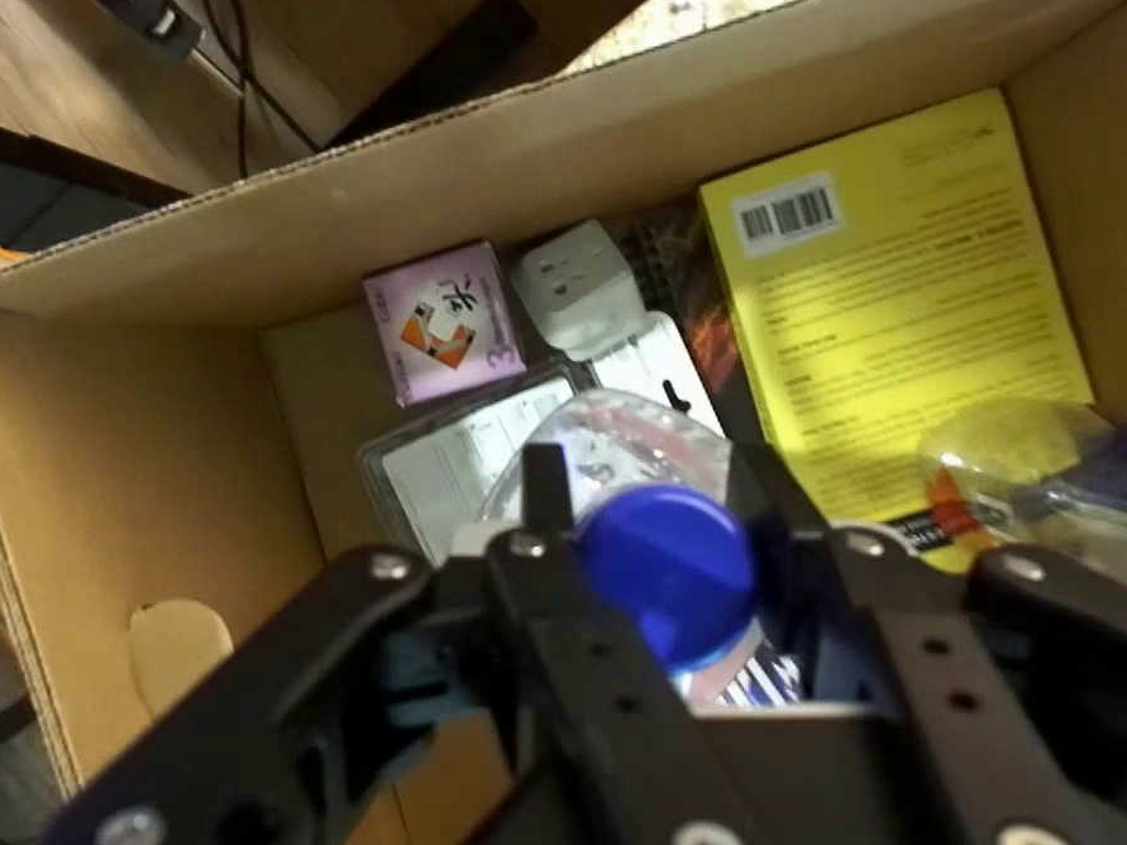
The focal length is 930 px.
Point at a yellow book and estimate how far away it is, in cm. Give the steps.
Pixel: (877, 232)
Edges: (747, 368), (1054, 276)
Size in pixels = √((1054 − 747)² + (368 − 276)²) = 320 px
Actual size ≈ 14.2 cm
Distance = focal length × actual size ÷ size in pixels = 930 × 14.2 ÷ 320 = 41.3 cm
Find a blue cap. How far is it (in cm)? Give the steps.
Pixel: (663, 548)
Edges: (614, 497), (740, 637)
Size in pixels = √((740 − 614)² + (637 − 497)²) = 188 px
Actual size ≈ 2.9 cm
Distance = focal length × actual size ÷ size in pixels = 930 × 2.9 ÷ 188 = 14.3 cm
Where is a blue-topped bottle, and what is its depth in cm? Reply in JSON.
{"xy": [1068, 478], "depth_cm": 31.7}
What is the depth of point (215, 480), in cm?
38.9
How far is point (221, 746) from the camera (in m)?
0.089
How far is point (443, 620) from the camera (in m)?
0.118
